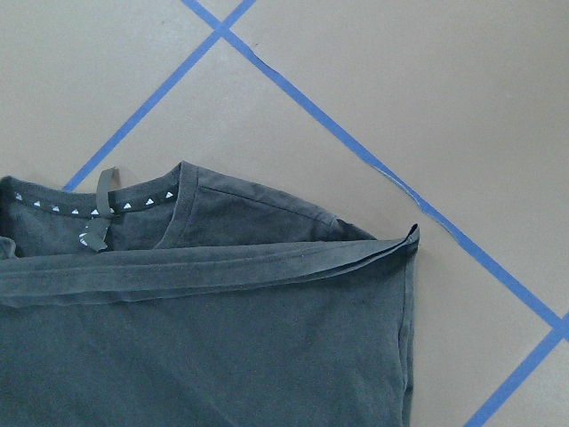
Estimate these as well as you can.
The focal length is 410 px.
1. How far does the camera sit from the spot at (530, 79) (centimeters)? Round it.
That's 36 centimeters.
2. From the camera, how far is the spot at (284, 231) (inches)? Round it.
Roughly 14 inches from the viewpoint.
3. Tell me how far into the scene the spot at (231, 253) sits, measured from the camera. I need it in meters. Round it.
That's 0.35 meters.
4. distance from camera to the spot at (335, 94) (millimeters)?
About 377 millimeters.
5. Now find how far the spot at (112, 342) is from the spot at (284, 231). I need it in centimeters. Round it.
18 centimeters
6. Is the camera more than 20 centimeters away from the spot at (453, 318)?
yes
